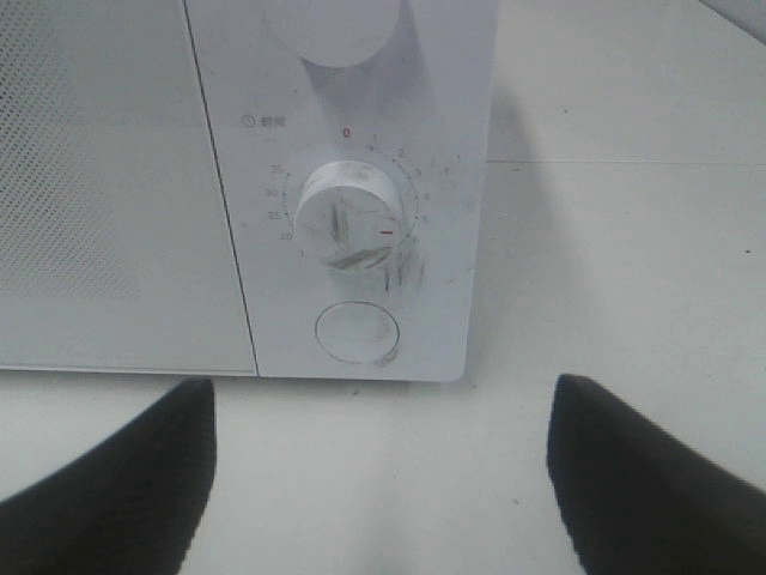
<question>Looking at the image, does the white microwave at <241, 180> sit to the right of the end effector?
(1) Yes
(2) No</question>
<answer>2</answer>
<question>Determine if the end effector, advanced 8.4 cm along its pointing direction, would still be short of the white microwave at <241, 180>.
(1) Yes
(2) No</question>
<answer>1</answer>
